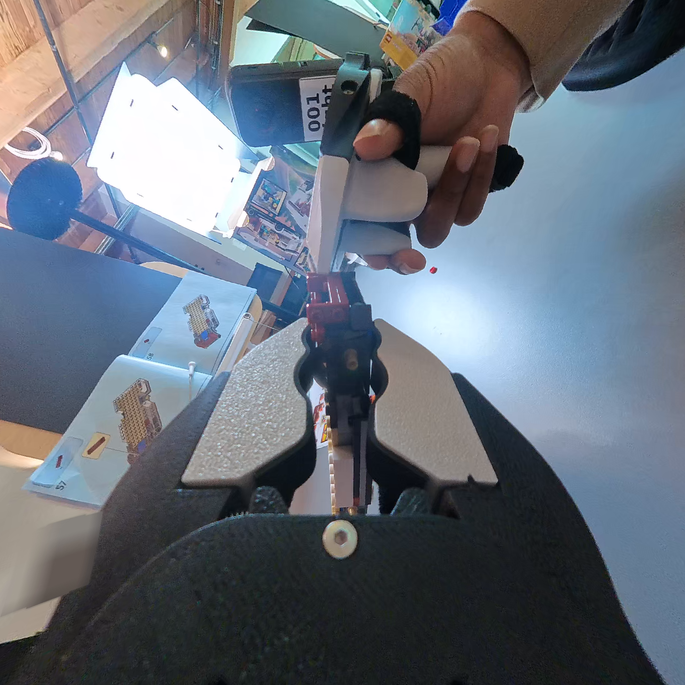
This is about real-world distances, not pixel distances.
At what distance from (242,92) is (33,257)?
0.519 m

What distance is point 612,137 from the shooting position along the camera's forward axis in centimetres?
19.9

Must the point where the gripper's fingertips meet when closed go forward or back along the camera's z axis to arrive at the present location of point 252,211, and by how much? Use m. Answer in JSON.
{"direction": "forward", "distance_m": 0.490}

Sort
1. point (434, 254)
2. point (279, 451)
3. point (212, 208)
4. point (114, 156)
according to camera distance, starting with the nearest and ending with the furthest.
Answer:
point (279, 451)
point (434, 254)
point (114, 156)
point (212, 208)

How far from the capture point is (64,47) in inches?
103.80

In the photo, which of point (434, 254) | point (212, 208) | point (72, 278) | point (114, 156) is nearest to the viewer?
point (434, 254)

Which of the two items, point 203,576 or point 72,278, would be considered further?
point 72,278

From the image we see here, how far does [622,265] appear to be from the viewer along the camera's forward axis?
0.159 metres

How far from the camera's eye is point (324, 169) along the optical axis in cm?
13.7

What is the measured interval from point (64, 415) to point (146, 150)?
0.545m

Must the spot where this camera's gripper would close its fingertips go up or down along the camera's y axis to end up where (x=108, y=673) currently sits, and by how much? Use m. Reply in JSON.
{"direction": "down", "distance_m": 0.051}

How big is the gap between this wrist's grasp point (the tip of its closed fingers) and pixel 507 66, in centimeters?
19.1

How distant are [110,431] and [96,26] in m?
4.556

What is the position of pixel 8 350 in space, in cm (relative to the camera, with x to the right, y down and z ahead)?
(-45.4, 1.0, 39.1)

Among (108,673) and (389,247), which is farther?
(389,247)

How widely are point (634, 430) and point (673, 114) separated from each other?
0.190 m

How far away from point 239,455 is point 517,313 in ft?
0.686

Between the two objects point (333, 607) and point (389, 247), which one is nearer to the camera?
point (333, 607)

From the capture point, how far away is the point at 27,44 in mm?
2518

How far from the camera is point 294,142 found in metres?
0.223

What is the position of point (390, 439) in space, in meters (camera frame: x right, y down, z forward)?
(0.012, 0.024, 0.072)

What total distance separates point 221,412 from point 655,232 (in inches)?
8.83

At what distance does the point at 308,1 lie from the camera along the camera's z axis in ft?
3.217

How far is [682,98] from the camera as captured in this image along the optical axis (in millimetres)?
168

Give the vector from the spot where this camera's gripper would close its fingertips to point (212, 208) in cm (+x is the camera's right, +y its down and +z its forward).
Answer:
(-35.1, -35.2, 63.1)

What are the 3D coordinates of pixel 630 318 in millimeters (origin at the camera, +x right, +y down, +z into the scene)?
(145, -12, 145)

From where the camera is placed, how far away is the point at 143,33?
3520mm
